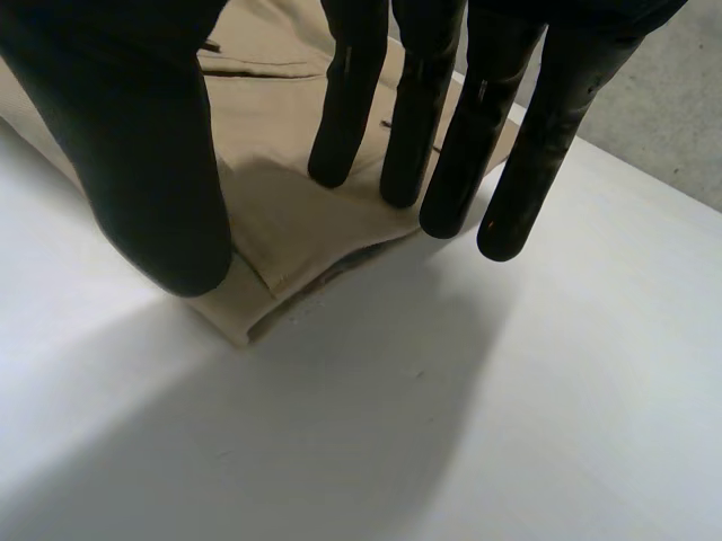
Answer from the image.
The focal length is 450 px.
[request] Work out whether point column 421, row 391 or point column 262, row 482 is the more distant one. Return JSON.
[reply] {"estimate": "point column 421, row 391"}
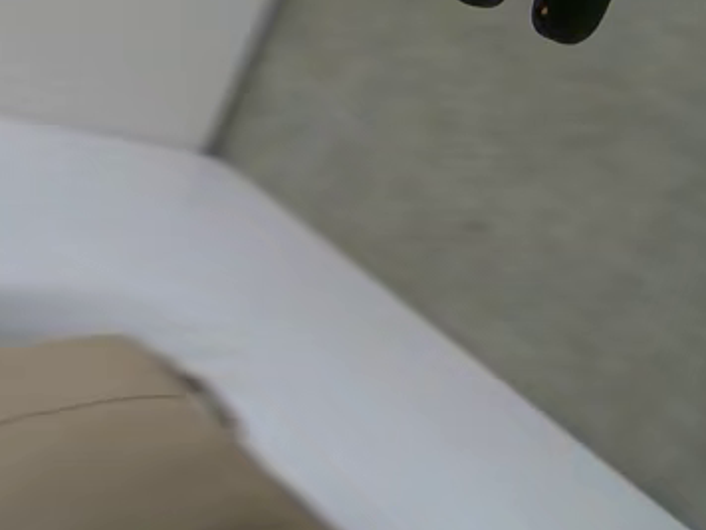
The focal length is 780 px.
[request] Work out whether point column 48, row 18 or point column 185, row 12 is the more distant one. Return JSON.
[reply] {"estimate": "point column 185, row 12"}
